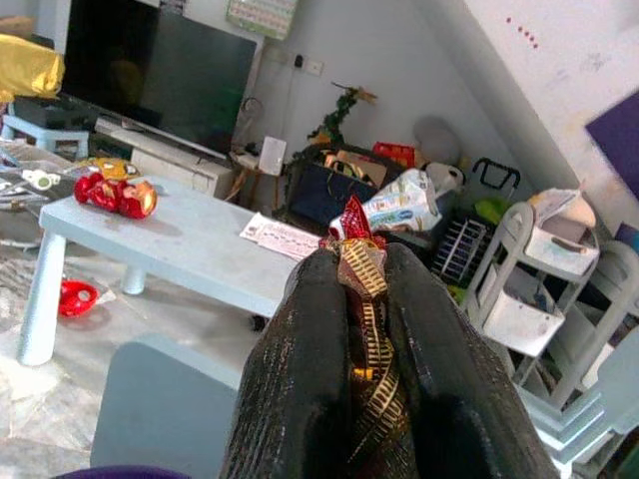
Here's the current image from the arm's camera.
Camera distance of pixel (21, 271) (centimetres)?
About 136.4 centimetres.
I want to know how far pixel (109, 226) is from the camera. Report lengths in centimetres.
About 101.6 centimetres.
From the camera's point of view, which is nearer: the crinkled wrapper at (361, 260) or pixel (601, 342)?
The crinkled wrapper at (361, 260).
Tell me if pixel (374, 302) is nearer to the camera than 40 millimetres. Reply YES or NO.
NO.
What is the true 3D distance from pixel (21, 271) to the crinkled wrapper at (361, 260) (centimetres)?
About 163.8 centimetres.
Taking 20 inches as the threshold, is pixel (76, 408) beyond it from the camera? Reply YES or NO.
YES.
